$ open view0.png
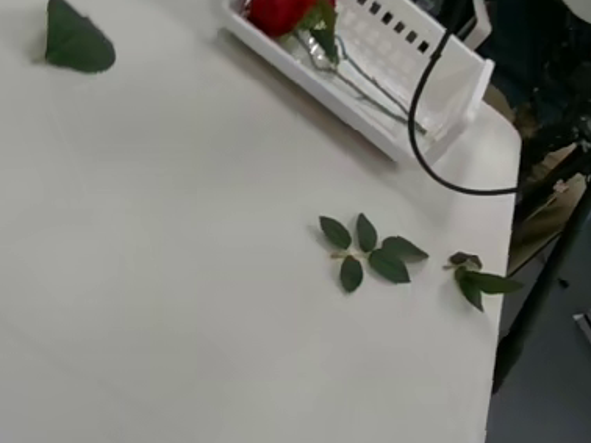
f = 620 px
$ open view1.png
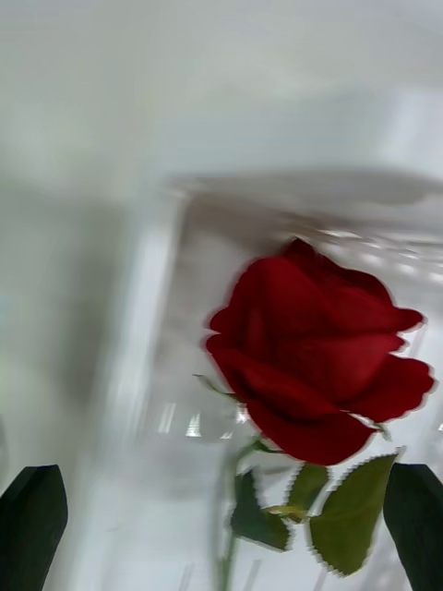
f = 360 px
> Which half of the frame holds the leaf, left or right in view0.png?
Left.
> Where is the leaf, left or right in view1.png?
Right.
